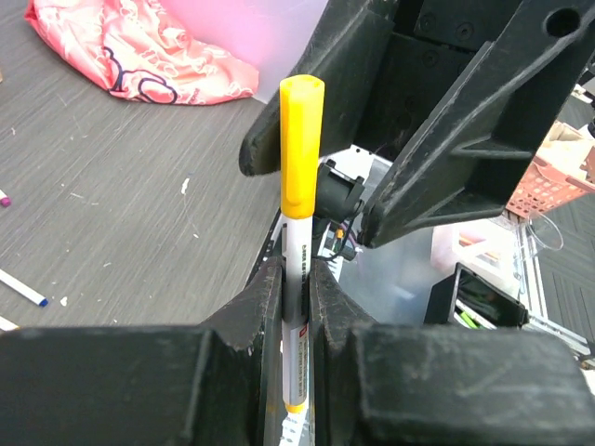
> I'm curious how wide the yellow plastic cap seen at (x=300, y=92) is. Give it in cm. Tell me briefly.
The yellow plastic cap seen at (x=300, y=92): about 1.1 cm.
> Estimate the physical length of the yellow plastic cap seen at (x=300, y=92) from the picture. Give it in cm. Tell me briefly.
4.3 cm, roughly.
